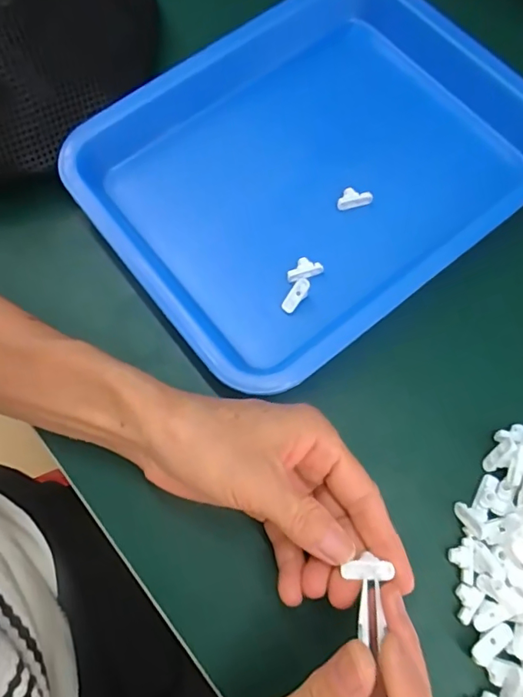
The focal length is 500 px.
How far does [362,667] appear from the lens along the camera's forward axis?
0.18 m

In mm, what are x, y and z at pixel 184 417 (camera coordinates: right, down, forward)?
(-35, 31, 226)

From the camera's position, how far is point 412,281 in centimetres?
29.0

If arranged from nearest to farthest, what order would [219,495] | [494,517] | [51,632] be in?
[219,495]
[494,517]
[51,632]

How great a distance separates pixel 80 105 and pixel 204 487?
0.27 metres

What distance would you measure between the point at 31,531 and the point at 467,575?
32.7 centimetres

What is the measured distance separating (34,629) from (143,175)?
1.047 ft

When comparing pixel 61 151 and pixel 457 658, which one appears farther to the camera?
pixel 61 151

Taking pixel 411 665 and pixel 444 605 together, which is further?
pixel 444 605

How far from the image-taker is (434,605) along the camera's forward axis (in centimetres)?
26.4

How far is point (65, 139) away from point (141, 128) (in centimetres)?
5.2

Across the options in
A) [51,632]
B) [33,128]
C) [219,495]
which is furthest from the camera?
[51,632]

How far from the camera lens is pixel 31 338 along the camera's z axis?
0.836ft

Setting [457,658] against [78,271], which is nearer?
[457,658]

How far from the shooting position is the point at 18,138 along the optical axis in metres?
0.32

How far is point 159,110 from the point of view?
348 millimetres

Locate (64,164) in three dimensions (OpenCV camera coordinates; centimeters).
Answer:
(-12.6, -11.8, 31.9)

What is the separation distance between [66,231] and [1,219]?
1.76 inches

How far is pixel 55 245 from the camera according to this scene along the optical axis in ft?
1.11

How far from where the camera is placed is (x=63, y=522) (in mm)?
437

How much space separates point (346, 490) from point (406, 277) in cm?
13.1

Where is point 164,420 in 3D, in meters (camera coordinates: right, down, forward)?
(-0.044, 0.033, 0.227)

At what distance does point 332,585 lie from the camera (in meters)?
0.23
